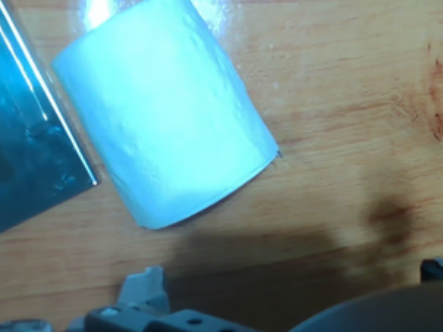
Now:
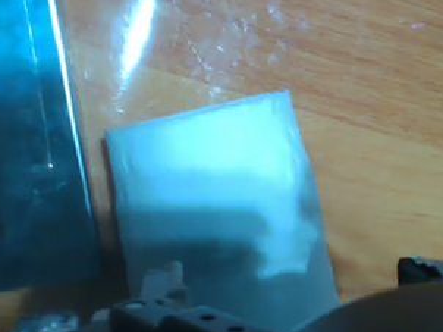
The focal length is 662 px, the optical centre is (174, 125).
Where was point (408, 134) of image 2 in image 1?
out of view
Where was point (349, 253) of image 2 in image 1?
[295, 107]
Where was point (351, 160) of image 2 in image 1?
[272, 31]
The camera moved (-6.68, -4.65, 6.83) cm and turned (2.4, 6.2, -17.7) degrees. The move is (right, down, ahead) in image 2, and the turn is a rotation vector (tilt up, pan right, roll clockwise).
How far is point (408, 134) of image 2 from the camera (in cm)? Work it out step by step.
Match in image 1: out of view, so can't triangulate
Depth ≈ 36.5 cm
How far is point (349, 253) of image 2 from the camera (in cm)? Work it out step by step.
Match in image 1: (295, 107)
Lens distortion: small
With the camera's turn undone = (295, 107) rotated by (-2.4, -6.2, 17.7) degrees = (219, 161)
Parallax in x = 219 − 349 = -130 px
Pixels from centre = 219 − 174 = 45 px
Depth = (focal length × move right − pixels from centre × move ahead) / parallax = (662 × (-6.68) − 45 × 6.83) / (-130) = (-4422.16 − 307.35) / (-130) = -4729.51 / (-130) = 36.4 cm
